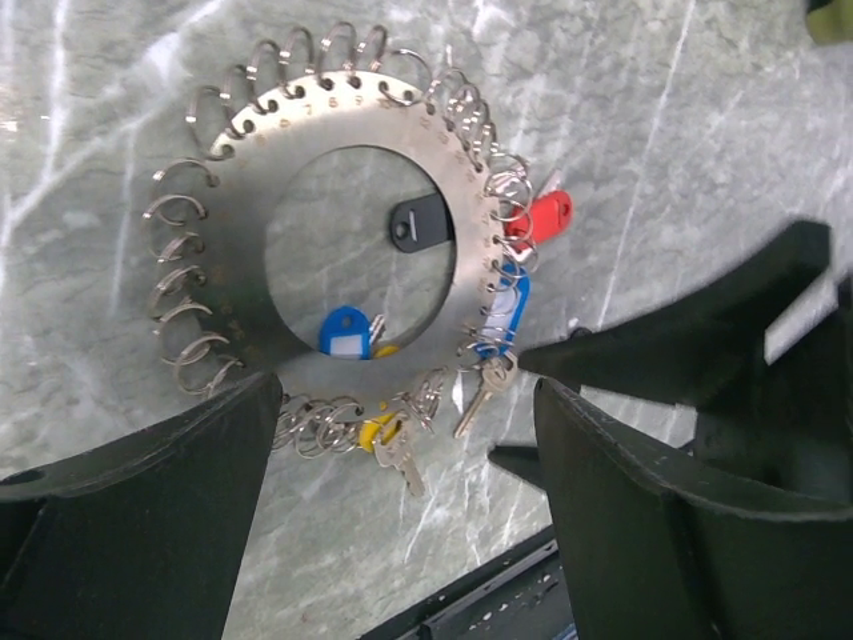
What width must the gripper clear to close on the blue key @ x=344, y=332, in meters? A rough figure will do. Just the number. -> 0.02
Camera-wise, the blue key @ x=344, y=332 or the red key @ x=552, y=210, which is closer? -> blue key
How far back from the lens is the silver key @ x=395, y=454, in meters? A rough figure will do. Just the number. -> 0.25
